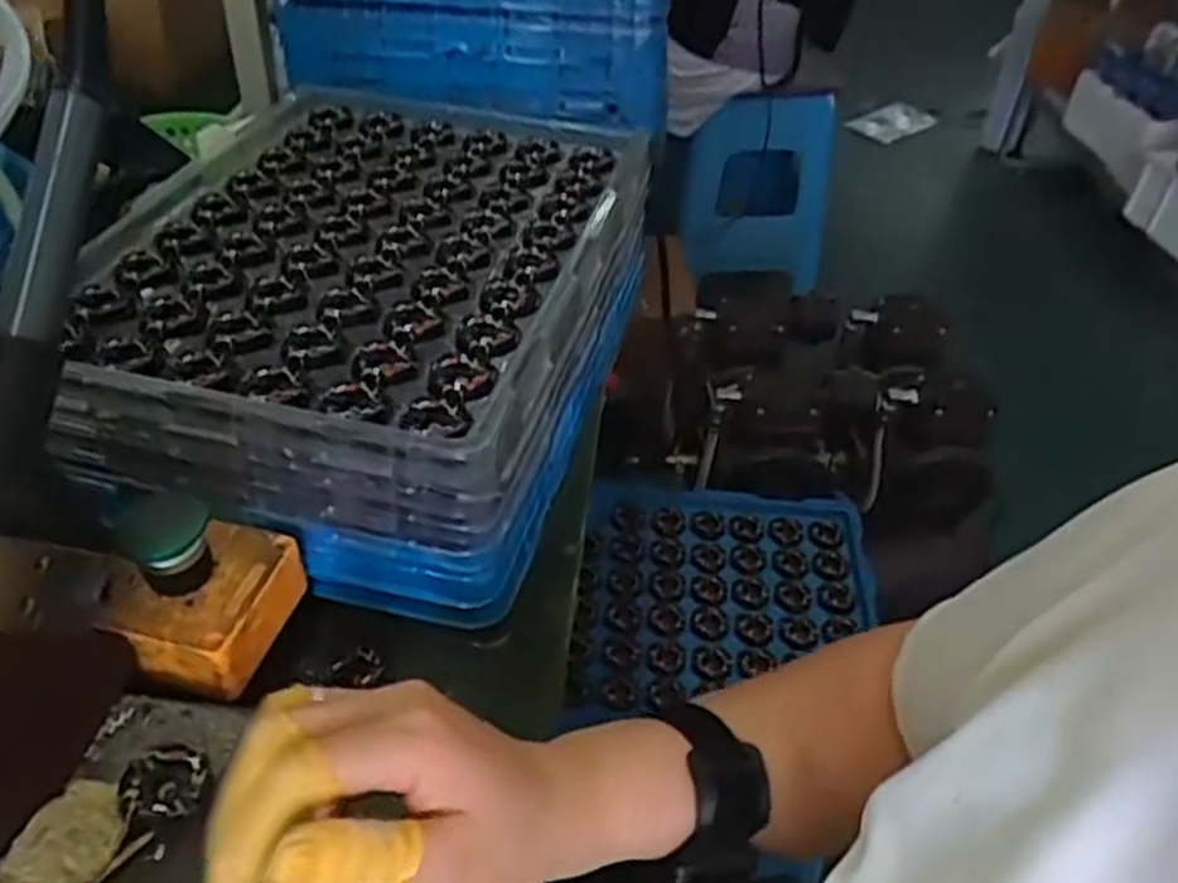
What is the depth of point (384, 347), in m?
0.527
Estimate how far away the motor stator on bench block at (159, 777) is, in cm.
34.5
